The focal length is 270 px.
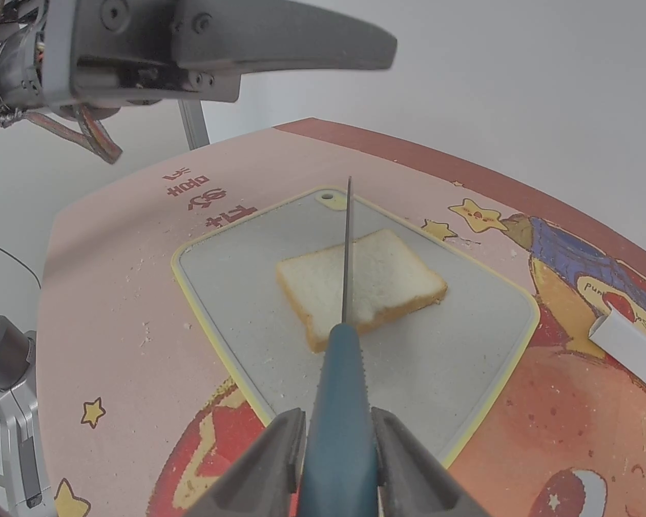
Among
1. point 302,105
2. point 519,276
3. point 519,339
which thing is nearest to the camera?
point 519,339

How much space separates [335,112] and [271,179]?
13.06 inches

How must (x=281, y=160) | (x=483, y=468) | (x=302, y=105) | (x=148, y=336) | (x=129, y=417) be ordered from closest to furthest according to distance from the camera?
(x=483, y=468)
(x=129, y=417)
(x=148, y=336)
(x=281, y=160)
(x=302, y=105)

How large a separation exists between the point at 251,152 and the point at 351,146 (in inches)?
6.81

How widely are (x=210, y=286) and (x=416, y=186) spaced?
0.850ft

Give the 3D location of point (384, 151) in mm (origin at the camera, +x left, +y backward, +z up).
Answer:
(-101, -417, 178)

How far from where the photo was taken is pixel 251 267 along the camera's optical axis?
8.20 inches

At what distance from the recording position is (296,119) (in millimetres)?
680

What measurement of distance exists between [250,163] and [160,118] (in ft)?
1.151

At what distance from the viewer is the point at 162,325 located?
6.73 inches

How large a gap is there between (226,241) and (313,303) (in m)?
0.120

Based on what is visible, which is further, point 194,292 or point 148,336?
point 194,292

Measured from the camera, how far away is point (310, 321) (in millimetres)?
153

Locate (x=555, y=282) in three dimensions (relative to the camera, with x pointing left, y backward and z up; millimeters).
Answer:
(-203, -181, -18)

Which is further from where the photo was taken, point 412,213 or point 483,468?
point 412,213

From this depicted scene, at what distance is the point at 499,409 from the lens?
114mm

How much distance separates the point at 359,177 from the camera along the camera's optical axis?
0.338 meters

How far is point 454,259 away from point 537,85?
30.1 centimetres

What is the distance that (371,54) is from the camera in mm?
68

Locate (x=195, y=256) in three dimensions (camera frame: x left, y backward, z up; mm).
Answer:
(113, -223, 2)

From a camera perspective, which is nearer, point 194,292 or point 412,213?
point 194,292

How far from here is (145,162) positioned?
553 millimetres

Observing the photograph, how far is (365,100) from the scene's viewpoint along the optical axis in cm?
49.1
